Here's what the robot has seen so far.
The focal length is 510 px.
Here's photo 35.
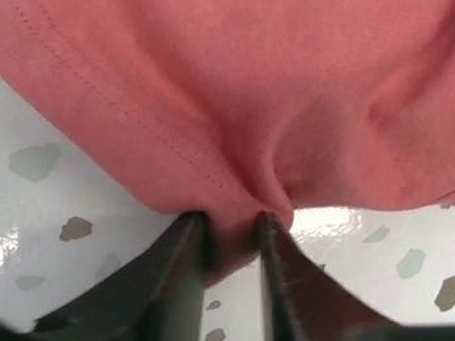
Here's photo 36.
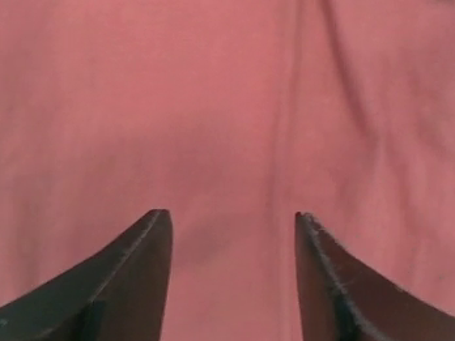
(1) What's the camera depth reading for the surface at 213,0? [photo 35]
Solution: 14.4 cm
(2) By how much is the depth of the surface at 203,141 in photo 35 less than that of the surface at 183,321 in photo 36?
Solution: 8.4 cm
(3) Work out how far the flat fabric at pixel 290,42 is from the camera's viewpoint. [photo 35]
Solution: 14.2 cm
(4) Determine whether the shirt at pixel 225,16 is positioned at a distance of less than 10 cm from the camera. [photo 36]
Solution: No
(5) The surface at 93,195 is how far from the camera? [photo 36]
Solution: 22.2 cm
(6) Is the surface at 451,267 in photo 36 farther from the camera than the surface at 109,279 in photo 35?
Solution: Yes
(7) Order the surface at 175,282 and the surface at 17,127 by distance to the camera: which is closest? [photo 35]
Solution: The surface at 175,282
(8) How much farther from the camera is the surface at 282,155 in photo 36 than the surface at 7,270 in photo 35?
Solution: 6.4 cm
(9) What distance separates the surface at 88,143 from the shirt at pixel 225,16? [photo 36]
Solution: 8.0 cm
